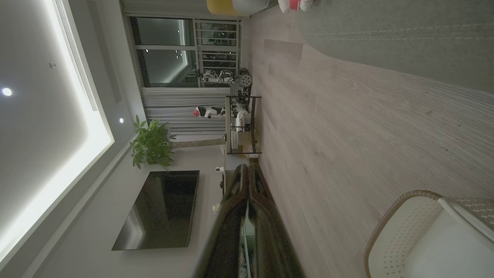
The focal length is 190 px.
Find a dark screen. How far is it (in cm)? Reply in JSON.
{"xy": [161, 208], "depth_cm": 250.4}
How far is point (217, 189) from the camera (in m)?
2.745
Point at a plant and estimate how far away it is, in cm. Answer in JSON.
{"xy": [152, 144], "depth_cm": 365.8}
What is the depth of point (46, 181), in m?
2.365
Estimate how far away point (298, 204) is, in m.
1.373
